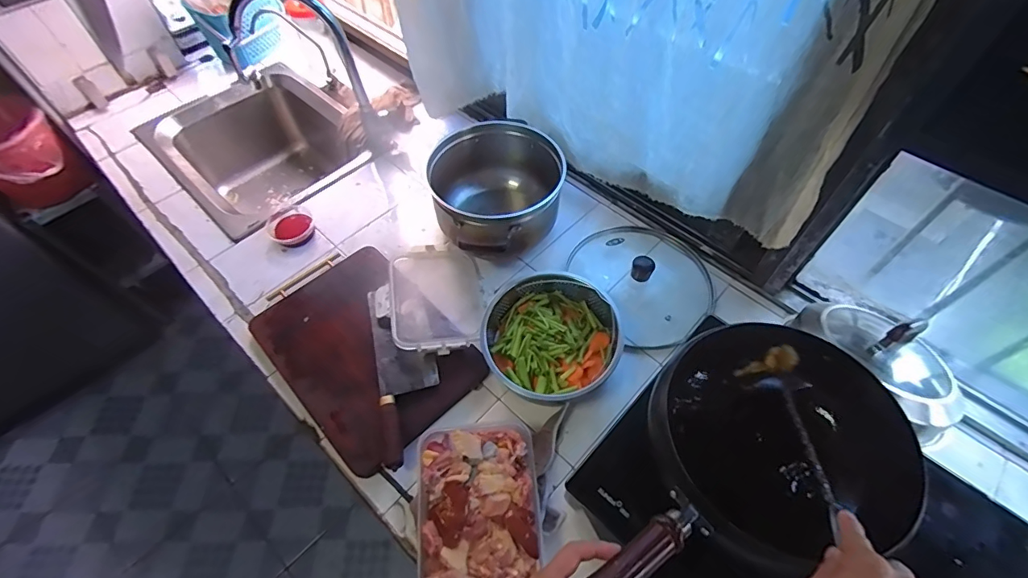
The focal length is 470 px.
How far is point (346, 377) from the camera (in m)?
0.745
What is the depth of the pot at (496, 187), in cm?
85.8
